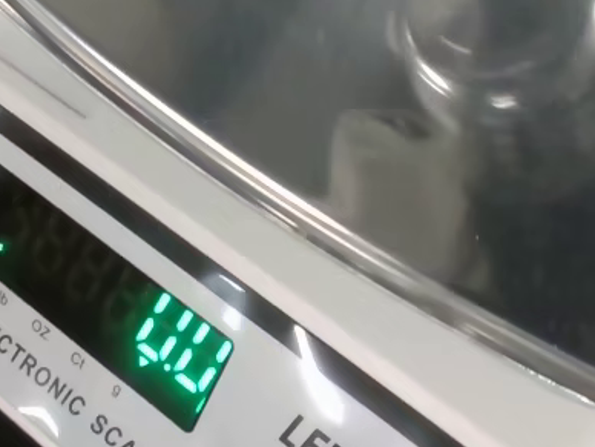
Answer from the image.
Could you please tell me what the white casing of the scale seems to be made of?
The white casing seems to be made of plastic.
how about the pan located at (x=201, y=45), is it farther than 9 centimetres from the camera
Yes.
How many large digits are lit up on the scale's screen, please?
Two digits
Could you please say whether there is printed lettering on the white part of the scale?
Yes, there is.
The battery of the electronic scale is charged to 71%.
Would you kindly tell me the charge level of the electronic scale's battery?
The scale's battery is charged to 71%.
